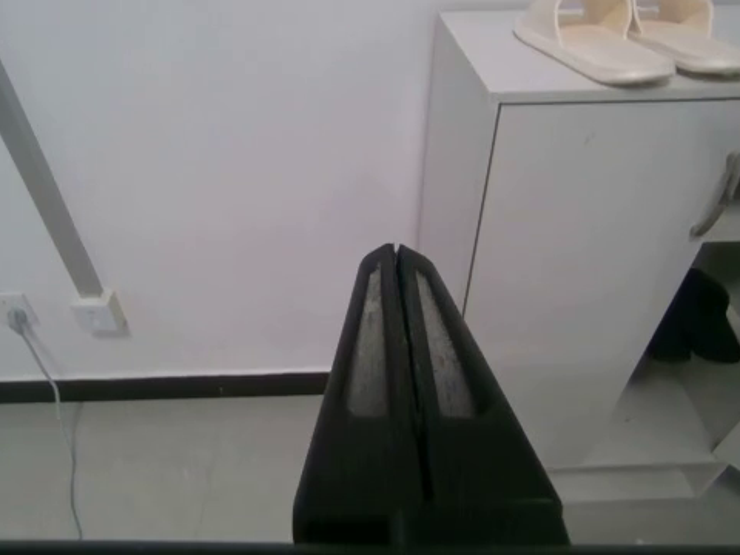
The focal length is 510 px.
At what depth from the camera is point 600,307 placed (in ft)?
1.787

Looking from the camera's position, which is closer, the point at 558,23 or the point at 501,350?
the point at 558,23

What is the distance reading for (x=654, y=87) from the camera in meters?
0.396

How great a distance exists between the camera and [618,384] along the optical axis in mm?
642

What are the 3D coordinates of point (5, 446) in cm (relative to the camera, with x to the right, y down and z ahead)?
(-67.1, 31.1, 88.8)

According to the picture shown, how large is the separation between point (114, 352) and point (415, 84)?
689 mm

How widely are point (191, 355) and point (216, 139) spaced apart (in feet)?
1.408

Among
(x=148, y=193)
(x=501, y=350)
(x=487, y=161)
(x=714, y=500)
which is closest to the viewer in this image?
(x=487, y=161)

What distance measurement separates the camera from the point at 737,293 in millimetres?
739

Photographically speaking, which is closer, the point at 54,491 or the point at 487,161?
the point at 487,161

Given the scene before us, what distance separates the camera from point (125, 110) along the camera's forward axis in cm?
62.4

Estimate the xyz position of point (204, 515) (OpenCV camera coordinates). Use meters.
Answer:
(-0.280, 0.401, 0.826)

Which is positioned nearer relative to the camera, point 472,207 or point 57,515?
point 472,207

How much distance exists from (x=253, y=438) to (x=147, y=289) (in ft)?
1.109

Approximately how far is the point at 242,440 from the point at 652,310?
0.707 m

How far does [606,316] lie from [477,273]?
17.4 centimetres

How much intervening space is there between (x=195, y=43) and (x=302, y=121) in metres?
0.154

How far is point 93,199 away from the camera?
695 millimetres

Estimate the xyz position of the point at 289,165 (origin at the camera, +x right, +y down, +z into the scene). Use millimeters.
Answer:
(-113, -153, 690)

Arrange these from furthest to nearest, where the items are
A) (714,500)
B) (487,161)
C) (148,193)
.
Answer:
1. (714,500)
2. (148,193)
3. (487,161)

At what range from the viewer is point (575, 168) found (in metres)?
0.430

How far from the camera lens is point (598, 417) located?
2.275 feet

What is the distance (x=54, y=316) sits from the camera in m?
0.824
